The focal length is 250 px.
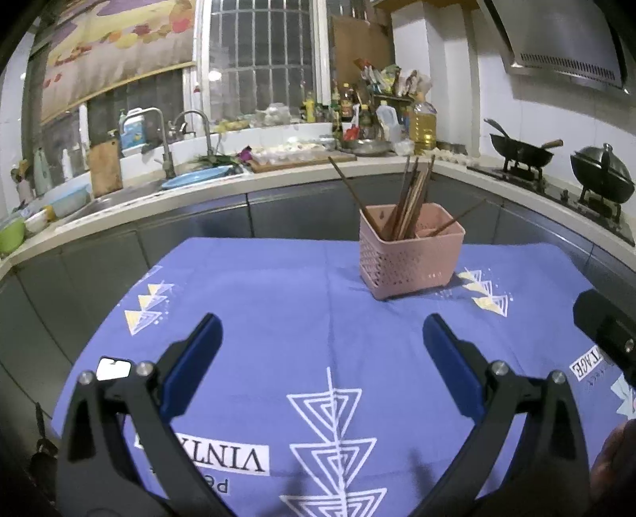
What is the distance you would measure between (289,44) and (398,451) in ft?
5.89

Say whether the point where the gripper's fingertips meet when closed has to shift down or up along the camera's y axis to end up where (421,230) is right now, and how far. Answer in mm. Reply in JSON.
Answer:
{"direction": "up", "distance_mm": 73}

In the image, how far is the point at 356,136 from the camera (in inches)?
45.93

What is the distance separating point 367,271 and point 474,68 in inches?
55.44

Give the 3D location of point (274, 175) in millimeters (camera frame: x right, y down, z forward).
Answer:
(-148, -237, 726)

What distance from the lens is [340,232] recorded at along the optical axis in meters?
0.91

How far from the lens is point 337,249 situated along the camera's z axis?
53.0cm

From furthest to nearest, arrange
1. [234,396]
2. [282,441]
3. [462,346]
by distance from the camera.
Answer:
[234,396], [282,441], [462,346]

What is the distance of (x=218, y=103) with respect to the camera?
1.10 metres

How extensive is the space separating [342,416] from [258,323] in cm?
18.0

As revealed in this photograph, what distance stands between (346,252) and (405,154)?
0.79 m

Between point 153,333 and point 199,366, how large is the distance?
32.0 centimetres

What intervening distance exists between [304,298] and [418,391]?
0.734 ft

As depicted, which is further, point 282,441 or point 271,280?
point 271,280

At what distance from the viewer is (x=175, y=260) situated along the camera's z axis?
1.627 ft

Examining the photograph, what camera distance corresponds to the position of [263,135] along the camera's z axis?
1121 millimetres

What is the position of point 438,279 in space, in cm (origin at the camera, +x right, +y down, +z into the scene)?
(20.0, 4.8, 39.0)

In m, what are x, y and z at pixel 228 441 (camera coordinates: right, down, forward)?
(-0.099, 0.199, 0.186)

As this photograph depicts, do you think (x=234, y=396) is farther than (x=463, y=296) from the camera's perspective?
No

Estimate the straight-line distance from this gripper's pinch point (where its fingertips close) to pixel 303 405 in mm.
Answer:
168

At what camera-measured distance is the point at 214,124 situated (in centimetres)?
107.3

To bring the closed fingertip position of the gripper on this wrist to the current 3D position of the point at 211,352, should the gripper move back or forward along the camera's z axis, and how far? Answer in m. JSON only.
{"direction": "back", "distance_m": 0.038}

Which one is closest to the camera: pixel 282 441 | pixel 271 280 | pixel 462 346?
pixel 462 346

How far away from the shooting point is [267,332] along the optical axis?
0.33m

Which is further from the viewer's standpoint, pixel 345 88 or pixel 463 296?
pixel 345 88

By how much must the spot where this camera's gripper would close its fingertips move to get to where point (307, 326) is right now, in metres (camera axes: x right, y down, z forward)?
(-0.021, 0.069, 0.203)

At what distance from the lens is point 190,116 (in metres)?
1.00
